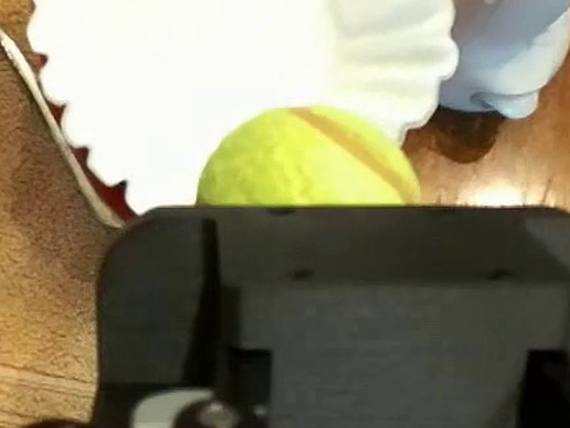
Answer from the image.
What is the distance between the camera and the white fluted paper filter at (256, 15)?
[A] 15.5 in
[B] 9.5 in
[A] 15.5 in
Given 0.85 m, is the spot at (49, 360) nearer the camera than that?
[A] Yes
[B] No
[A] Yes
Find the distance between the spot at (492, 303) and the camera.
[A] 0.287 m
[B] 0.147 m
[B] 0.147 m
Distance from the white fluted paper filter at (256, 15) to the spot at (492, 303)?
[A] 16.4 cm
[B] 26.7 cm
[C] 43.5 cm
[B] 26.7 cm
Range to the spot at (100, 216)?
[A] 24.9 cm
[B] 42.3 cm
[B] 42.3 cm
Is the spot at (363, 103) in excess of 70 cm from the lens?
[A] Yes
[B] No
[B] No
